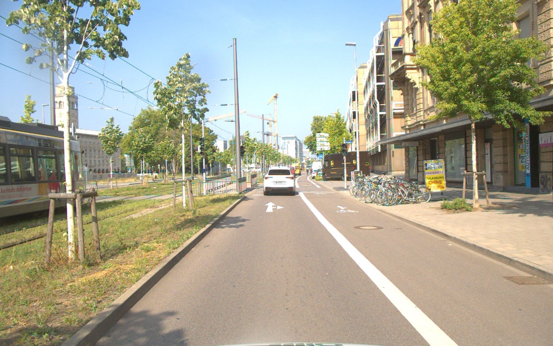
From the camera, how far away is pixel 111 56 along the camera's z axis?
7750mm

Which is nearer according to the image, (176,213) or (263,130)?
(176,213)

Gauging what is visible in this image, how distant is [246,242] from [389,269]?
3459mm

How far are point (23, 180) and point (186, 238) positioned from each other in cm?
951

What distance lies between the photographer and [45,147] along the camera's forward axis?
57.9ft

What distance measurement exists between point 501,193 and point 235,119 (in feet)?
56.4

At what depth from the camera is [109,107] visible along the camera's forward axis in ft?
101

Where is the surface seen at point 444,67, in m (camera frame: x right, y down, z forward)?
(5.23, -3.15, 14.89)

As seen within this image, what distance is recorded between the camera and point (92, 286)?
5.80m

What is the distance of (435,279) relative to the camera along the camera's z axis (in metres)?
6.52

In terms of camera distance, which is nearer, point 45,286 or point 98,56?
point 45,286

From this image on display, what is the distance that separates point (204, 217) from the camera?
13701 mm

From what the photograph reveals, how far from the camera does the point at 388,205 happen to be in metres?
18.1

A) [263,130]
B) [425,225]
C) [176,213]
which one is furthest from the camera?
[263,130]

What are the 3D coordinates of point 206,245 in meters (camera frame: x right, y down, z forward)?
(-1.48, 1.43, 9.25)

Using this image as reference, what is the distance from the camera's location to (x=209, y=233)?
1087 cm

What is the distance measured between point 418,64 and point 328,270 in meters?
11.2

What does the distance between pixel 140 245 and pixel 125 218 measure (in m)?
7.14

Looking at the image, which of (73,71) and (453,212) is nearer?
(73,71)

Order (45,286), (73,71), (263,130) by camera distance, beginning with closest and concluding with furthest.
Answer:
(45,286)
(73,71)
(263,130)

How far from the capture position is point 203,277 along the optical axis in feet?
21.6

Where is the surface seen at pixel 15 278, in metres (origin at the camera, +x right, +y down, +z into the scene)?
(-3.70, 1.43, 6.47)

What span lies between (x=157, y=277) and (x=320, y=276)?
2.28 meters
